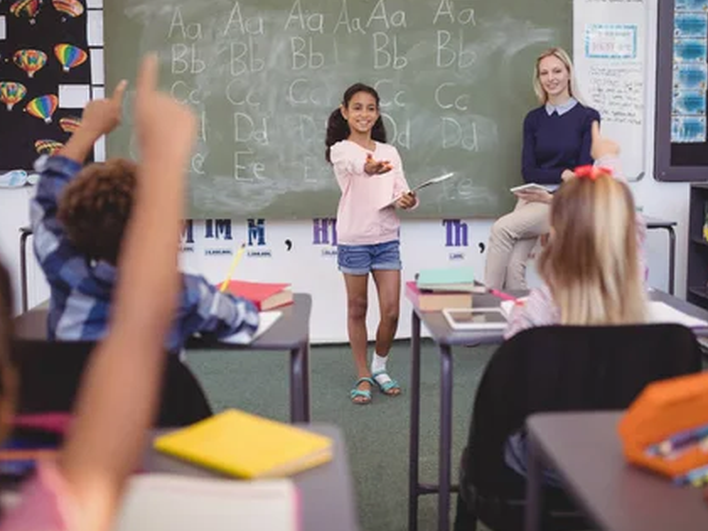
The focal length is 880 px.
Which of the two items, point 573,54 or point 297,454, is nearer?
point 297,454

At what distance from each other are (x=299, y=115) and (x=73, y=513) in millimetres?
4193

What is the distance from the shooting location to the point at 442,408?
2.21m

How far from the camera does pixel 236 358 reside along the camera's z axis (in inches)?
189

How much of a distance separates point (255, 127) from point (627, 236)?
3.21 metres

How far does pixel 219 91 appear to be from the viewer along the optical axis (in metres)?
4.72

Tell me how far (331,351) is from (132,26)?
2015mm

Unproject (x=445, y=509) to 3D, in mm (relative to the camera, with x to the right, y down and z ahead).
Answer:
(229, 607, 2195)

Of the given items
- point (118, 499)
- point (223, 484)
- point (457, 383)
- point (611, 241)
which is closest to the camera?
point (118, 499)

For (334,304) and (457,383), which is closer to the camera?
(457,383)

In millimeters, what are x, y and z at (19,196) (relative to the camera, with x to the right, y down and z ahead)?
(-1803, -374, 4864)

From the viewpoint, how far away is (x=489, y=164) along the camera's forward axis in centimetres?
482

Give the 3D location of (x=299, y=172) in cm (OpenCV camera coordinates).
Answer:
(-29, -50, 478)

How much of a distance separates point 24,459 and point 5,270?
47 cm

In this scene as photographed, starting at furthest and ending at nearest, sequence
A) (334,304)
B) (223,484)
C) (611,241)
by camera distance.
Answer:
(334,304), (611,241), (223,484)

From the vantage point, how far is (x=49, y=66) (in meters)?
4.70

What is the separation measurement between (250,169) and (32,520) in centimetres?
420

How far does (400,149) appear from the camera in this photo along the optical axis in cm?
480

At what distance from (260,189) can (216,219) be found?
31 centimetres

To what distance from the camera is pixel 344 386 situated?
418cm

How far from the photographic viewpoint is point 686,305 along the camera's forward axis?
2.35 m

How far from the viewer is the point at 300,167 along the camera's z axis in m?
4.77
